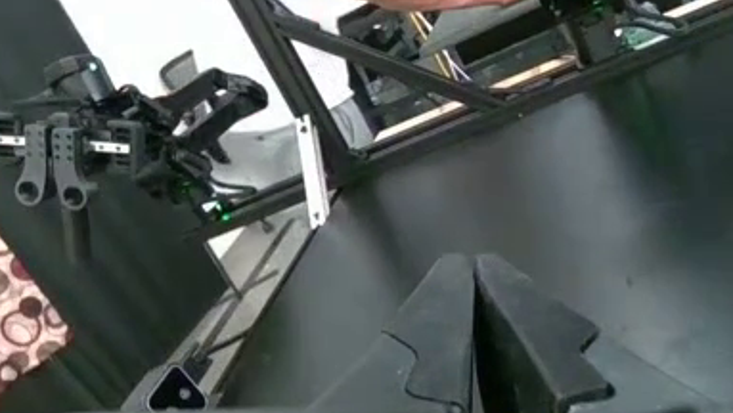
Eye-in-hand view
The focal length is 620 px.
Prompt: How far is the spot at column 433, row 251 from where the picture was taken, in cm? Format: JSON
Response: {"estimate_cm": 54.2}

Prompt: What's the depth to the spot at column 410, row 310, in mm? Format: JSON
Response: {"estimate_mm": 80}

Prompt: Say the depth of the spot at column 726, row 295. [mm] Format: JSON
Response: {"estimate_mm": 321}

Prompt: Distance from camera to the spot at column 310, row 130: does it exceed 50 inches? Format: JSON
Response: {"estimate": false}

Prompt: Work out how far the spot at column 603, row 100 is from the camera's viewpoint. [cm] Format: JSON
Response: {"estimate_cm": 65.4}

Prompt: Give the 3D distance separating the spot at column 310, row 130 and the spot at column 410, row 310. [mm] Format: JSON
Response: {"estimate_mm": 722}

